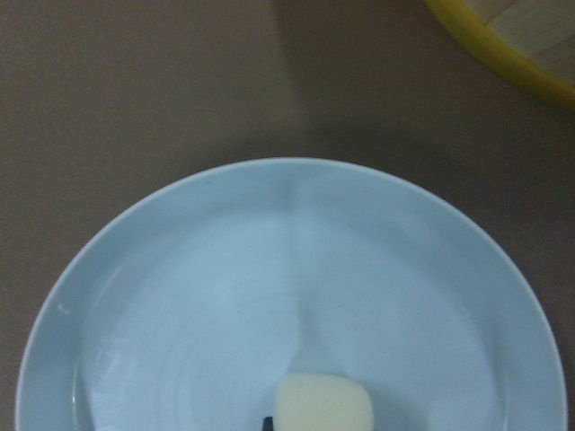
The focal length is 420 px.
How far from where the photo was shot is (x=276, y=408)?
0.13 m

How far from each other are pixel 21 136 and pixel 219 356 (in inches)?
4.29

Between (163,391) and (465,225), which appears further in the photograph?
(163,391)

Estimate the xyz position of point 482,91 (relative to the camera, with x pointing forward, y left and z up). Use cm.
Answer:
(15.1, -7.0, 4.6)

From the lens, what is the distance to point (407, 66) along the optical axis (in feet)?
0.49

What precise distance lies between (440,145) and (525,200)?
0.04m

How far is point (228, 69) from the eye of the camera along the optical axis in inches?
5.91

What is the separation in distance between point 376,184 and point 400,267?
0.04m

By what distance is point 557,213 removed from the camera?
0.508ft

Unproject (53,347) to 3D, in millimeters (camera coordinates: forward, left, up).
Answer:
(142, 80, -44)

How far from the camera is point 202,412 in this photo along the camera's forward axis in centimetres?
15.7

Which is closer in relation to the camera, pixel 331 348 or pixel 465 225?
pixel 465 225

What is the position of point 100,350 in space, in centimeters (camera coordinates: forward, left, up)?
(15.3, 6.9, -4.9)

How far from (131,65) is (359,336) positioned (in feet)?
0.42

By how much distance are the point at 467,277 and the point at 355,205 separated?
47 millimetres

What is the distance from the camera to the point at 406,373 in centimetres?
15.6

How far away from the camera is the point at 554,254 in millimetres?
156

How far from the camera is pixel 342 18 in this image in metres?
0.15

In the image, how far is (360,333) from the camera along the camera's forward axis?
0.510ft

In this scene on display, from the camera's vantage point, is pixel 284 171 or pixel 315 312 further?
pixel 315 312

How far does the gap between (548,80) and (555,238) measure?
58mm
